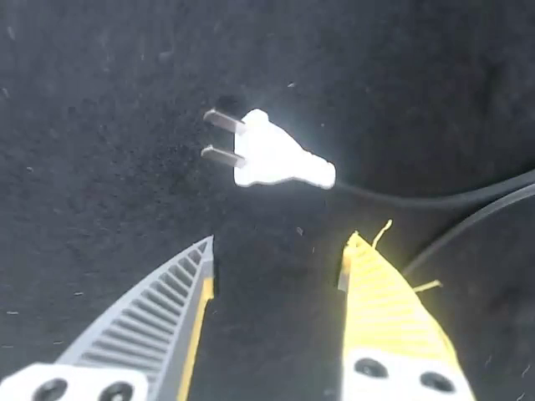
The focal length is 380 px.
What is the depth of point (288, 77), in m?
0.125
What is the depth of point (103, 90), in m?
0.125
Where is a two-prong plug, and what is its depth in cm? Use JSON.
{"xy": [272, 159], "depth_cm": 13.4}
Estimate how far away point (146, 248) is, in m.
0.161
